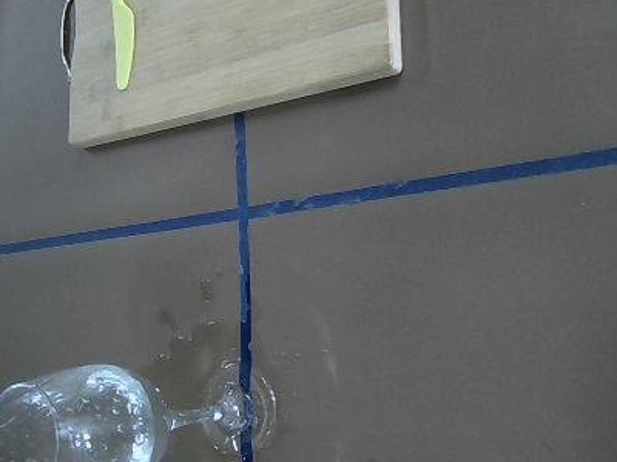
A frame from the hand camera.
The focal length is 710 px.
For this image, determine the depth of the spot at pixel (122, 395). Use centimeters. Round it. 40 centimeters.
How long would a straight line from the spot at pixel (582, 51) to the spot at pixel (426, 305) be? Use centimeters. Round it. 18 centimeters.
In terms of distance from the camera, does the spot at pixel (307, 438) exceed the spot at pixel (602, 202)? Yes.
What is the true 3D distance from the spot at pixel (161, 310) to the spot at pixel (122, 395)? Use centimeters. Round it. 20 centimeters.
